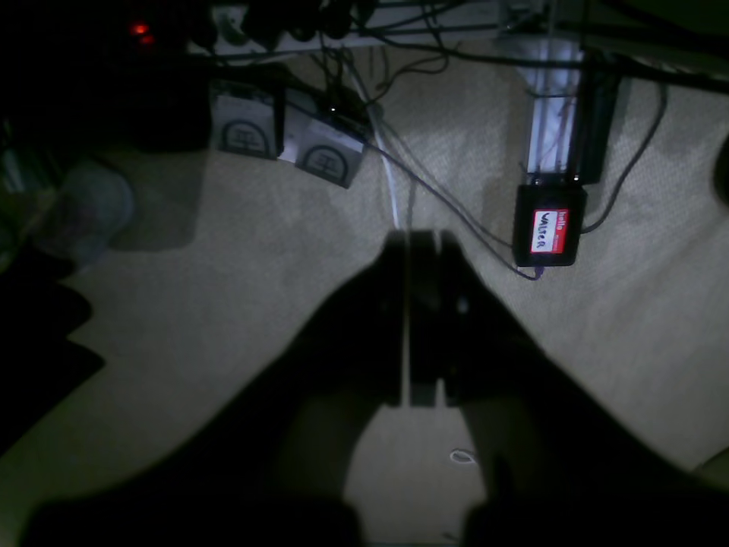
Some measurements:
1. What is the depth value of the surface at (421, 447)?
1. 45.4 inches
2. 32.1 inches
2
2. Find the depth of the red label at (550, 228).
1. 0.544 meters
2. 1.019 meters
1
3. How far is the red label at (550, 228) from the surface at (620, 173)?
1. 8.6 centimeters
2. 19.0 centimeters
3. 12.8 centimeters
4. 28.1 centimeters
3
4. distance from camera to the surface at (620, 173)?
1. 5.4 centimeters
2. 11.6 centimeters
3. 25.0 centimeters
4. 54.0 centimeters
4
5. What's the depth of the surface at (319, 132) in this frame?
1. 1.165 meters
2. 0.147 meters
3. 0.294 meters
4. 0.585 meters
4
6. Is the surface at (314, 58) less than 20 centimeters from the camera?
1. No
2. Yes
1
